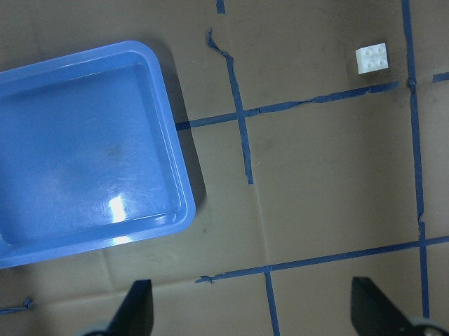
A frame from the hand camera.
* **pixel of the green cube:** No green cube in view
* **the tray seen at (85, 155) horizontal offset from tool tip:** Left 21.7 centimeters
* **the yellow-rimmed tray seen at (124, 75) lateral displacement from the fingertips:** Not found
